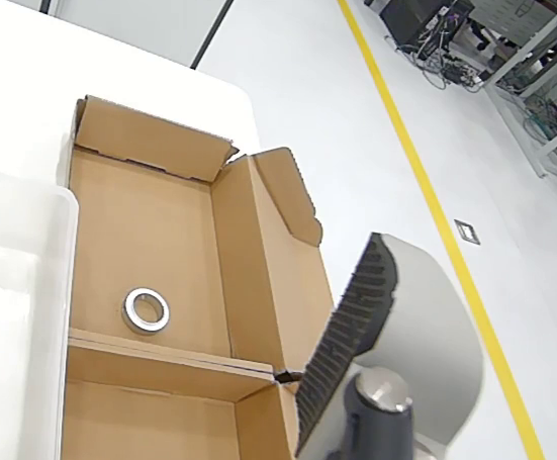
What is the Euclidean distance between the two-compartment cardboard box @ <155, 447> and pixel <535, 124>? Round it. -> ~4.32 metres
Is pixel <349, 123> farther from the camera than pixel <28, 386>? Yes or no? -> Yes
How far away from the viewer does the two-compartment cardboard box @ <155, 447> sit? Round it. -> ~0.42 metres
